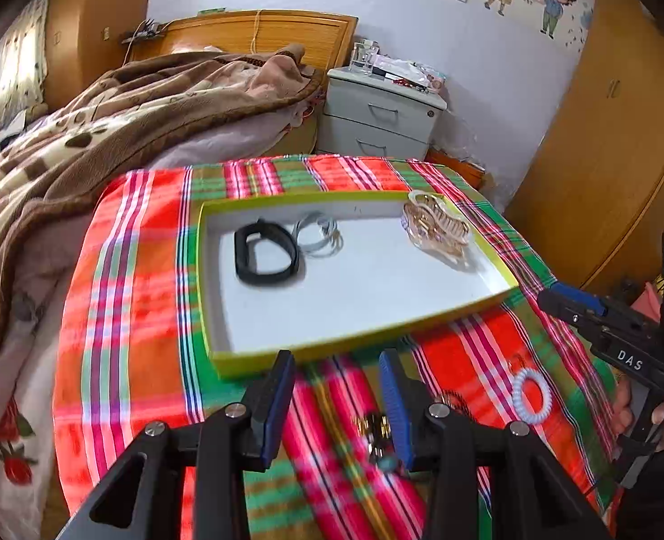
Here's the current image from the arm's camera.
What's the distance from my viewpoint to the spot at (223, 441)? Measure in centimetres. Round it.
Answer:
The depth of the spot at (223, 441) is 6 cm.
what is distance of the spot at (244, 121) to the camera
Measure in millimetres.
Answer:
The spot at (244, 121) appears at a camera distance of 526 mm.
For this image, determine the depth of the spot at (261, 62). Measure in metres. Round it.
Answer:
Along the camera's viewing axis, the spot at (261, 62) is 0.79 m out.
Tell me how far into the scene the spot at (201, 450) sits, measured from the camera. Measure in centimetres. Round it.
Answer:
The z-distance from the camera to the spot at (201, 450) is 6 cm.
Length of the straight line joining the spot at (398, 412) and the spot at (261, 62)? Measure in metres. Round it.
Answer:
The spot at (398, 412) and the spot at (261, 62) are 1.12 m apart.
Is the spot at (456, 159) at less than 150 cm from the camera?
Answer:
yes
